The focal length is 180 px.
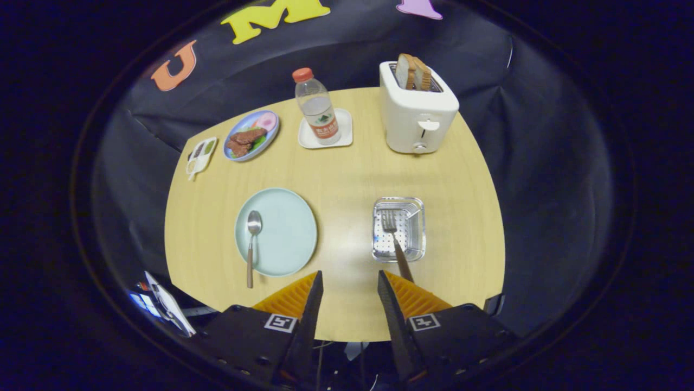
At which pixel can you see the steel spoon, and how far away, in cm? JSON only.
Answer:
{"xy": [252, 239], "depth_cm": 32.7}

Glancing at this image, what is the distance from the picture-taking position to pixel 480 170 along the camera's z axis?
33.8 cm

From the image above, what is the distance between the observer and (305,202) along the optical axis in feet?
1.078

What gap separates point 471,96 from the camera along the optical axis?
484mm

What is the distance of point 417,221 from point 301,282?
20.9 centimetres

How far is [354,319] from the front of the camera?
26.6 cm

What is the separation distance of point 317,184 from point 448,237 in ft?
0.986

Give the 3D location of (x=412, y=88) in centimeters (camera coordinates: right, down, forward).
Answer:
(11.6, -24.2, 25.2)

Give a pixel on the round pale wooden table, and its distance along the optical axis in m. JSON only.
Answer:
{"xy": [347, 174], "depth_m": 0.370}

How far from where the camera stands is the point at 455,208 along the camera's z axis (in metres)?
0.319

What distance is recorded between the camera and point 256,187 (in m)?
0.387

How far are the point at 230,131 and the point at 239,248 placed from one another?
423 millimetres

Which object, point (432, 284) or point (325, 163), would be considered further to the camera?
point (325, 163)

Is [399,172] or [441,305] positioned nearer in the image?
[441,305]

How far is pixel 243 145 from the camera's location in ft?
1.321

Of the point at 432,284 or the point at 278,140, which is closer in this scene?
the point at 432,284

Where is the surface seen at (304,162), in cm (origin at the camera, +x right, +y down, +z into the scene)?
(-11.0, -9.9, 39.1)

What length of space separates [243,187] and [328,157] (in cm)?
24.2

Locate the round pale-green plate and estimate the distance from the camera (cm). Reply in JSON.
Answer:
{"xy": [287, 233], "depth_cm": 33.8}

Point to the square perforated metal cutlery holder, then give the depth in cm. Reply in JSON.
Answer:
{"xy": [402, 226], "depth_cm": 31.0}

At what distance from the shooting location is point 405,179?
35.2cm
